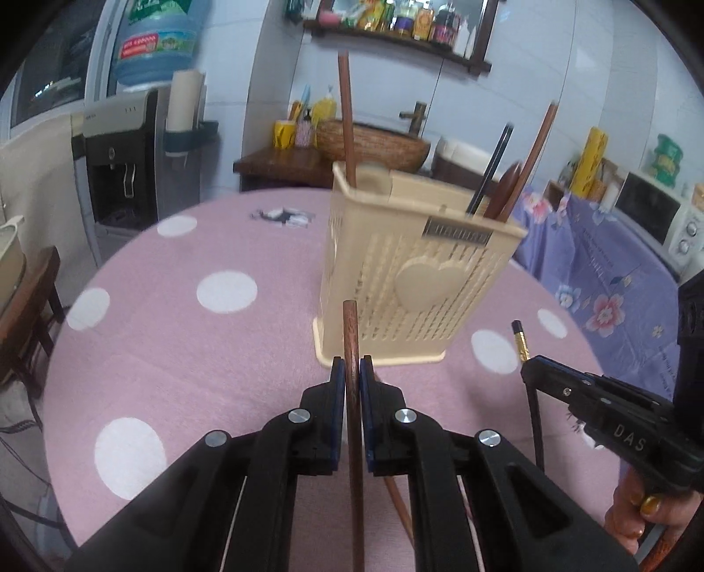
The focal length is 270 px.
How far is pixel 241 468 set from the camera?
2.54 inches

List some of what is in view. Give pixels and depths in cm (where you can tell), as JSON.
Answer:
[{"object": "brown wooden chopstick", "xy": [351, 326], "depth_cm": 13.5}, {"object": "water dispenser", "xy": [123, 167]}, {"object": "purple flowered cloth", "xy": [616, 282]}, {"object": "microwave", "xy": [651, 211]}, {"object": "pink dotted table", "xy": [176, 352], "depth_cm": 20.2}, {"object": "cream heart-pattern holder", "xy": [418, 282], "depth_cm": 18.0}]

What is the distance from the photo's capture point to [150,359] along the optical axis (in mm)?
188

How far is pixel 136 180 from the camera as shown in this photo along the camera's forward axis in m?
0.51

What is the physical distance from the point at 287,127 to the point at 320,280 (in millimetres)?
837

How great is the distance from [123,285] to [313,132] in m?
0.90

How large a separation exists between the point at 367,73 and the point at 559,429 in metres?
1.24

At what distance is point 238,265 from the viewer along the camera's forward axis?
0.31 metres

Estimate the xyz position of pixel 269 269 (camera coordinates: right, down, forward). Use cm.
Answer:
(-10.3, -3.2, 32.2)

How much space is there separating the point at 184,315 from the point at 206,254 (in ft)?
0.37

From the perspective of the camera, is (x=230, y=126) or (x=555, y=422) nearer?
(x=555, y=422)

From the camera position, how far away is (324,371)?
0.752 feet

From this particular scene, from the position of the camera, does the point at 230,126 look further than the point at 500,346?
Yes

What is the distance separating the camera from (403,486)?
15.9 centimetres

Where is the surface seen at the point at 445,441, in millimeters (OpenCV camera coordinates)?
(26, 41, 65)

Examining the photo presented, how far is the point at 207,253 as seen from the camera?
319 millimetres

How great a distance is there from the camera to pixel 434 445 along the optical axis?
2.49 inches

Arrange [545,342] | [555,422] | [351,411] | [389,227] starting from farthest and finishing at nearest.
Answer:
[545,342]
[555,422]
[389,227]
[351,411]
